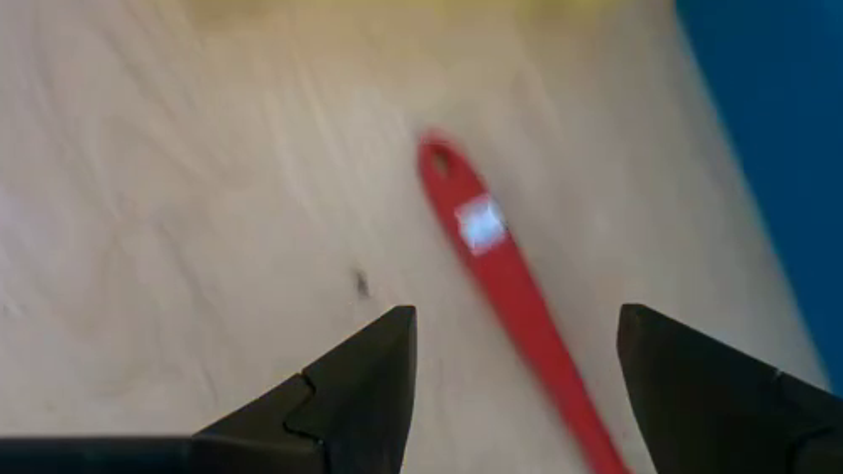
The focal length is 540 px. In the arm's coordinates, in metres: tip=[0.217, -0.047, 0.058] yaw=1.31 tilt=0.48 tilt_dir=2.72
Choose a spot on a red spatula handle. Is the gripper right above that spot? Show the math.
Red spatula handle: pixel (505, 291)
Where the gripper would land: (478, 313)
Gap right in the image ≈ 0.008 m
Gap up in the image ≈ 0.007 m
Image right, in the arm's axes = (cos(yaw), sin(yaw)) = (cos(1.31), sin(1.31)) = (0.258, 0.966)
Image up, in the arm's axes = (-sin(yaw), cos(yaw)) = (-0.966, 0.258)
Move = gap right · image right + gap up · image up = 0.008 · (0.258, 0.966) + 0.007 · (-0.966, 0.258) = (-0.005, 0.010) m
Goal = tip + move = (0.217, -0.047) + (-0.005, 0.010) = (0.212, -0.037) m
Distance to move = √((-0.005)² + 0.010²) = 0.011 m
Lined up (within 0.02 m)? 0.011 < 0.02, so yes
